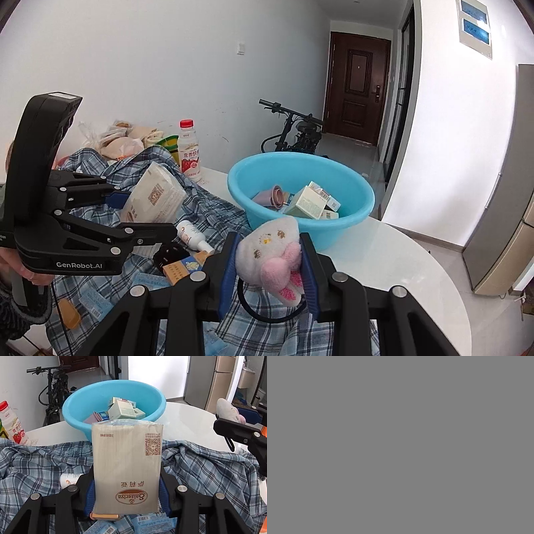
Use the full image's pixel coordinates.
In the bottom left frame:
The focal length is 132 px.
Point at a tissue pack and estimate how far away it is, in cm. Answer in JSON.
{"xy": [126, 468], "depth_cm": 8.9}
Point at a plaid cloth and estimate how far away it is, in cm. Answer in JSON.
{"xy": [20, 477], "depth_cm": 22.6}
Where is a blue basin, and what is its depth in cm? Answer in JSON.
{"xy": [76, 412], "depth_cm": 40.1}
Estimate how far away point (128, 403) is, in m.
0.413
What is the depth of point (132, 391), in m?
0.482
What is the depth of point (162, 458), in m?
0.303
